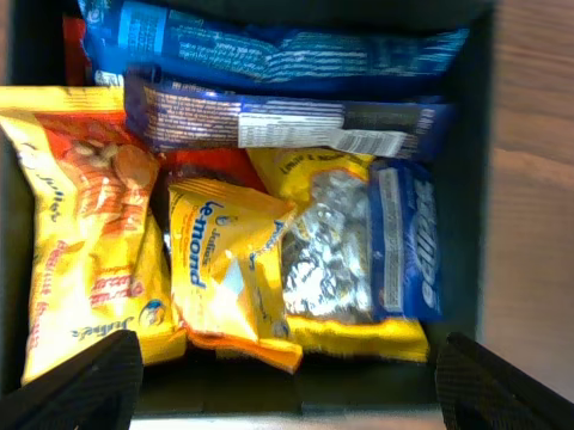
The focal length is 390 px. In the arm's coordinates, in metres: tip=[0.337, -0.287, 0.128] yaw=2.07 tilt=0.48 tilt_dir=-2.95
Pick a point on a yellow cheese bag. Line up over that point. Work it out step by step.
Yellow cheese bag: at (229, 221)
Spot straight below the gripper: (259, 299)
Error right in the image ≈ -0.013 m
Error up in the image ≈ 0.031 m
Image right, in the arm's axes = (cos(yaw), sin(yaw)) = (cos(2.07), sin(2.07)) = (-0.479, 0.878)
Image up, in the arm's axes = (-sin(yaw), cos(yaw)) = (-0.878, -0.479)
Move = error right * image right + error up * image up = -0.013 * (-0.479, 0.878) + 0.031 * (-0.878, -0.479) = (-0.021, -0.026) m
Target = tip + move = (0.337, -0.287) + (-0.021, -0.026) = (0.316, -0.313) m
Length of the move = sqrt((-0.021)^2 + (-0.026)^2) = 0.033 m
Lined up before moving (within 0.02 m)? 0.033 >= 0.02, so no
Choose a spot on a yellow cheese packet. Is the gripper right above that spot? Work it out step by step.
Yellow cheese packet: at (316, 177)
Spot straight below the gripper: (259, 299)
Error right in the image ≈ 0.027 m
Error up in the image ≈ 0.051 m
Image right, in the arm's axes = (cos(yaw), sin(yaw)) = (cos(2.07), sin(2.07)) = (-0.479, 0.878)
Image up, in the arm's axes = (-sin(yaw), cos(yaw)) = (-0.878, -0.479)
Move = error right * image right + error up * image up = 0.027 * (-0.479, 0.878) + 0.051 * (-0.878, -0.479) = (-0.058, -0.001) m
Target = tip + move = (0.337, -0.287) + (-0.058, -0.001) = (0.279, -0.288) m
Length of the move = sqrt((-0.058)^2 + (-0.001)^2) = 0.058 m
Lined up (within 0.02 m)? 0.058 >= 0.02, so no
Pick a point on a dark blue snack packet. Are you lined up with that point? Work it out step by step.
Dark blue snack packet: at (401, 190)
Spot straight below the gripper: (259, 299)
Error right in the image ≈ 0.068 m
Error up in the image ≈ 0.046 m
Image right, in the arm's axes = (cos(yaw), sin(yaw)) = (cos(2.07), sin(2.07)) = (-0.479, 0.878)
Image up, in the arm's axes = (-sin(yaw), cos(yaw)) = (-0.878, -0.479)
Move = error right * image right + error up * image up = 0.068 * (-0.479, 0.878) + 0.046 * (-0.878, -0.479) = (-0.073, 0.038) m
Target = tip + move = (0.337, -0.287) + (-0.073, 0.038) = (0.264, -0.249) m
Length of the move = sqrt((-0.073)^2 + 0.038^2) = 0.082 m
Lined up (within 0.02 m)? 0.082 >= 0.02, so no
